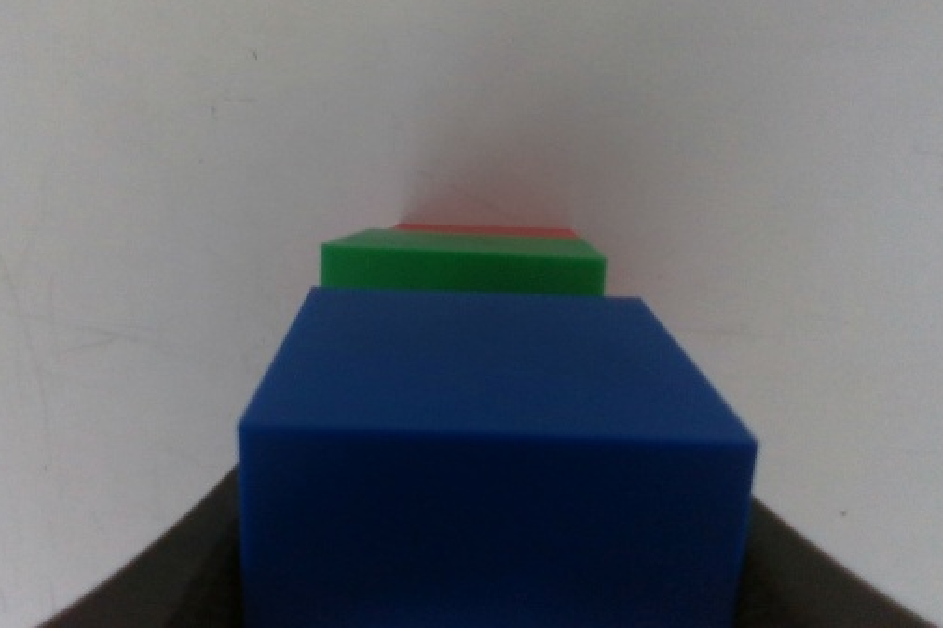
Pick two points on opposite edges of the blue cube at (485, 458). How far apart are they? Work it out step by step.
Actual size: about 5.0 cm
Edge pixels: (241, 458), (753, 458)
Size in pixels = 753 - 241 = 512 px
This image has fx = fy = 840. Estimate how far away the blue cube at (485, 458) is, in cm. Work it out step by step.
Depth = focal length * actual size / size in pixels = 840 * 5.0 / 512 = 8.2 cm
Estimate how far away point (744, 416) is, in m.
0.24
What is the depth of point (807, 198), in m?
0.23
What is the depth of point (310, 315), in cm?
11.6
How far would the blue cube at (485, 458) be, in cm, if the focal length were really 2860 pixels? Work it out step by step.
Depth = focal length * actual size / size in pixels = 2860 * 5.0 / 512 = 27.9 cm
